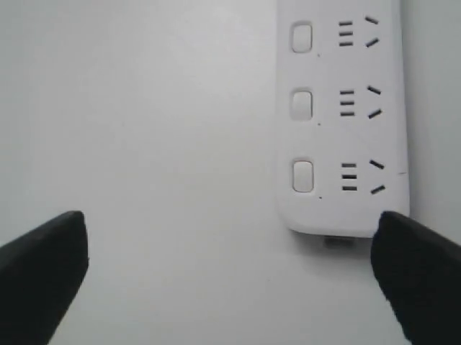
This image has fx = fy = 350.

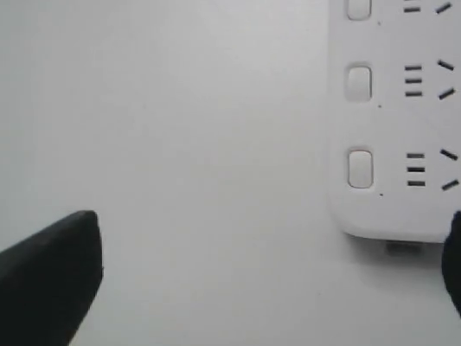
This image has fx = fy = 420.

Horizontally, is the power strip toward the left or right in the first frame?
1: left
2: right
2
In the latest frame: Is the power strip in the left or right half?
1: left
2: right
2
